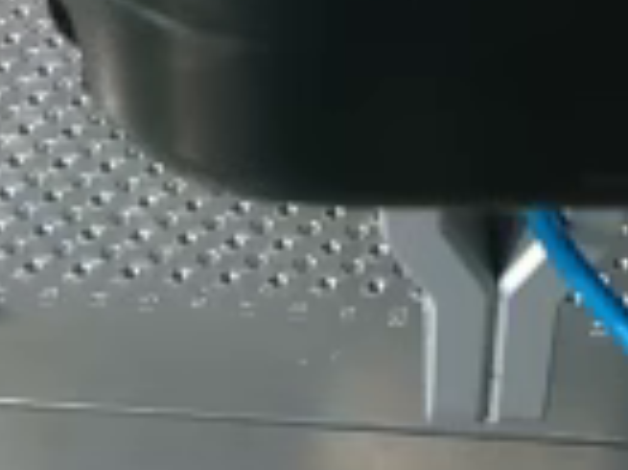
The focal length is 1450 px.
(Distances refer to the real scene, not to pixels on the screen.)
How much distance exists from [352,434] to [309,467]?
0.071 ft

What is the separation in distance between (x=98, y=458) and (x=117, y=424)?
1.6 centimetres

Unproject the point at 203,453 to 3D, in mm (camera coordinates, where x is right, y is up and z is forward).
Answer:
(-40, -80, 532)

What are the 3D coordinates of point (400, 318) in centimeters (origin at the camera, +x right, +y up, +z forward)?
(3.4, -3.3, 57.5)

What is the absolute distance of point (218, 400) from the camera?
0.549 metres

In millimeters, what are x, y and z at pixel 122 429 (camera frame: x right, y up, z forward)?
(-71, -72, 540)

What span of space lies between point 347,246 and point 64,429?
0.140 m

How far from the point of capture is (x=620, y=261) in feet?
1.950

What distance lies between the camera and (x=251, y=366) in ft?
1.835

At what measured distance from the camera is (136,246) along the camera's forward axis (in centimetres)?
60.4

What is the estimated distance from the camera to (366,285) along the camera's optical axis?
58.7cm

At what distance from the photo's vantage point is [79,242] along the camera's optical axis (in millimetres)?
606

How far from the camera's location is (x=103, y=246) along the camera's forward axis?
1.982 feet

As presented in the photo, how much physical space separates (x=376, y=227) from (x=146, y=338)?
0.109 meters

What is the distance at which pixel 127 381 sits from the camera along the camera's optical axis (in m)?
0.555

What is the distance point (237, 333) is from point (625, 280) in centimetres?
15.9

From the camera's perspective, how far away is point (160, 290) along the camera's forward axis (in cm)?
58.7
